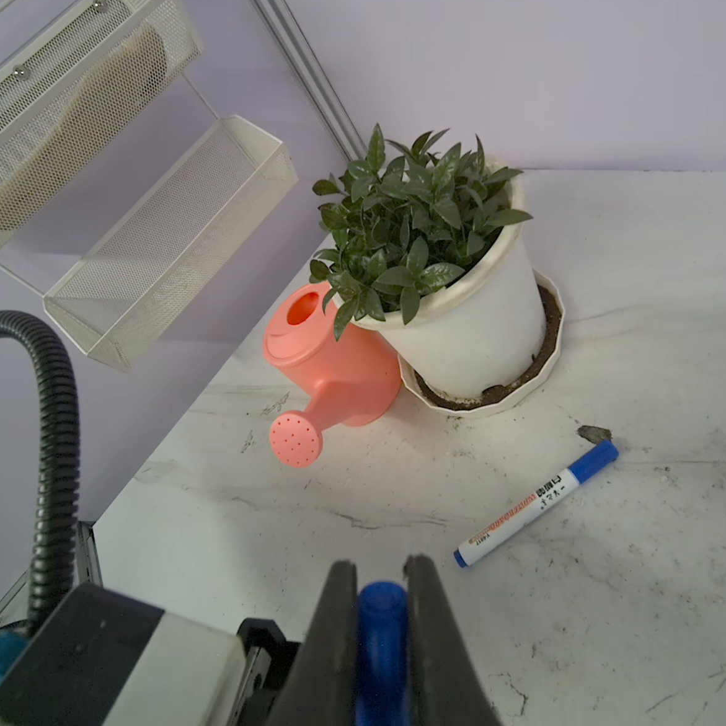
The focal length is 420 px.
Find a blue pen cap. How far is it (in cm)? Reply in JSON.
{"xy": [602, 453], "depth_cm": 29.4}
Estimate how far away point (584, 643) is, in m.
0.254
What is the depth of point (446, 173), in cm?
25.1
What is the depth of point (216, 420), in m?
0.588
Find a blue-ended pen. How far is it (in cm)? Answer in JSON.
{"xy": [548, 495], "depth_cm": 29.7}
